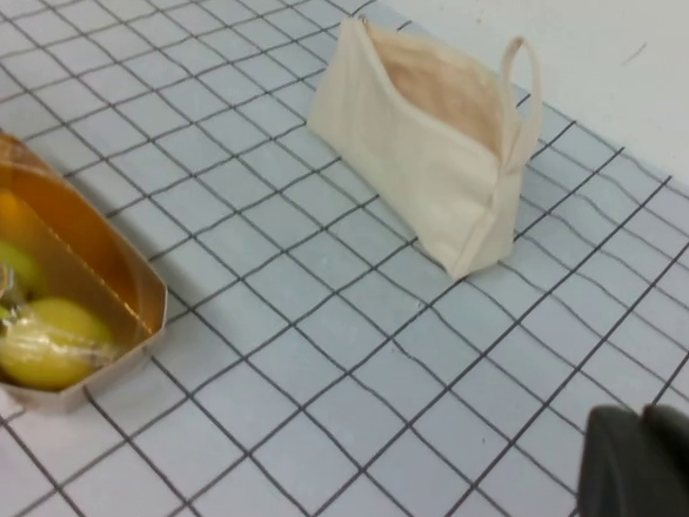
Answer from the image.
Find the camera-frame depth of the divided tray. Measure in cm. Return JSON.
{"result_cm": null}

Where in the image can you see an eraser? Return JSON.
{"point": null}

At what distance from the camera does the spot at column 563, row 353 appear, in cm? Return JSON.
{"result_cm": 47.6}

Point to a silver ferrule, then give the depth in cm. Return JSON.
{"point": null, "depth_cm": null}

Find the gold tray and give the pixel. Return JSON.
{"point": [142, 311]}

